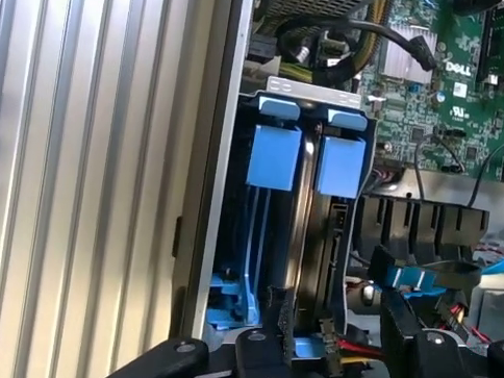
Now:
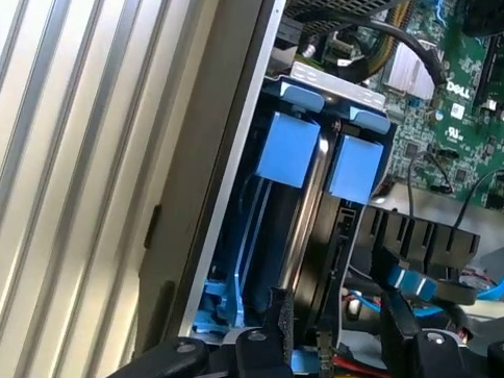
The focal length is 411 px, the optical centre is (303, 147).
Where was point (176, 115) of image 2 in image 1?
[186, 130]
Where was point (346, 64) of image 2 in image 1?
[335, 63]
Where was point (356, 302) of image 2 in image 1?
[370, 288]
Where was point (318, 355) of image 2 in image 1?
[323, 341]
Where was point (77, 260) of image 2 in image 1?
[116, 275]
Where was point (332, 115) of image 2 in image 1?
[315, 118]
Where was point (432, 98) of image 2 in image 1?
[432, 81]
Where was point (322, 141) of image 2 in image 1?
[308, 143]
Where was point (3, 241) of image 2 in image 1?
[49, 263]
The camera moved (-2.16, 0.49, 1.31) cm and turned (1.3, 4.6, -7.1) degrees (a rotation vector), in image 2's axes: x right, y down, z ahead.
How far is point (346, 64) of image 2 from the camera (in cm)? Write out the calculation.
Same point in image 1: (335, 63)
Lens distortion: small
With the camera's turn undone = (335, 63) rotated by (-1.3, -4.6, 7.1) degrees = (311, 75)
Parallax in x = 311 - 346 = -35 px
Pixels from centre = 311 - 303 = 8 px
Depth = (focal length * move right - pixels from centre * move ahead) / parallax = (411 * (-2.16) - 8 * 1.31) / (-35) = (-887.76 - 10.48) / (-35) = -898.24 / (-35) = 25.7 cm
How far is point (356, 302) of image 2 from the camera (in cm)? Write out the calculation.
Same point in image 1: (370, 288)
Lens distortion: small
With the camera's turn undone = (370, 288) rotated by (-1.3, -4.6, 7.1) degrees = (319, 302)
Parallax in x = 319 - 356 = -37 px
Pixels from centre = 319 - 303 = 16 px
Depth = (focal length * move right - pixels from centre * move ahead) / parallax = (411 * (-2.16) - 16 * 1.31) / (-37) = (-887.76 - 20.96) / (-37) = -908.72 / (-37) = 24.6 cm
